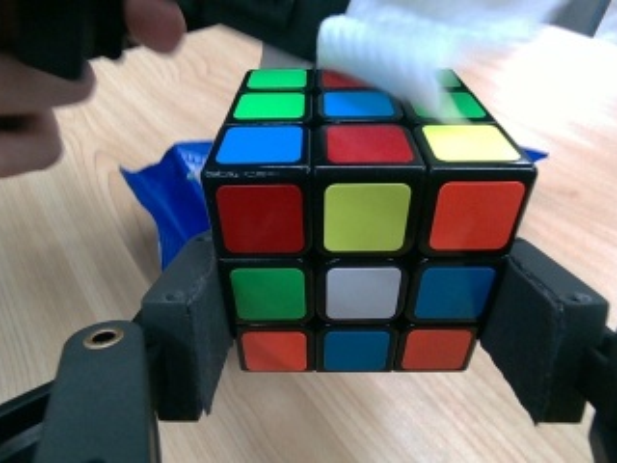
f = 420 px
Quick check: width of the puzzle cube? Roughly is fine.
Around 0.06 metres

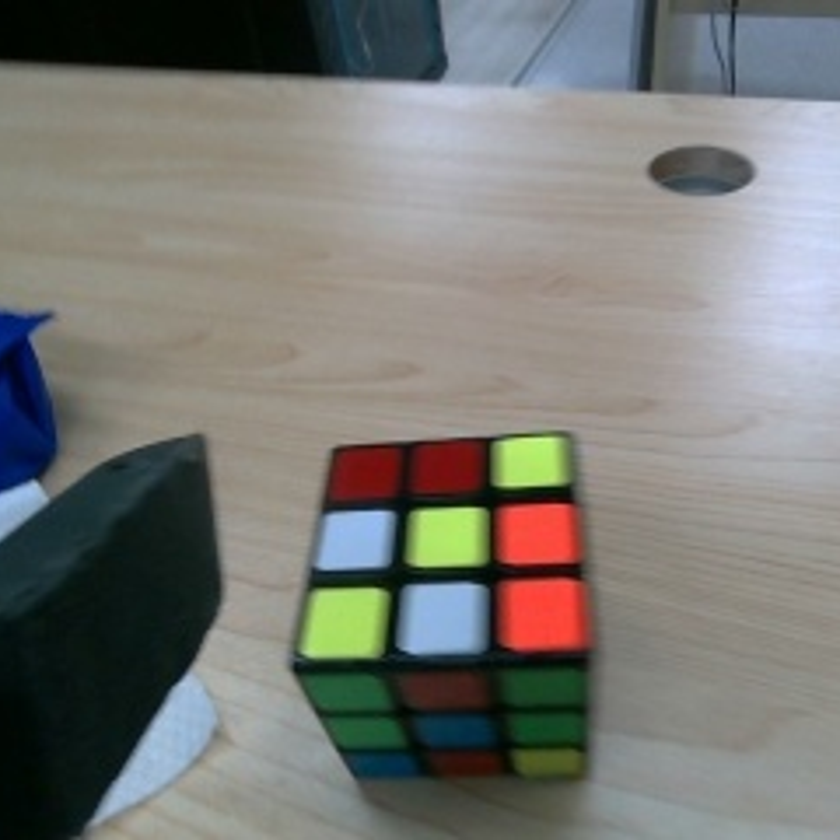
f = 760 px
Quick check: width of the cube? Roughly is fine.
Around 0.05 metres

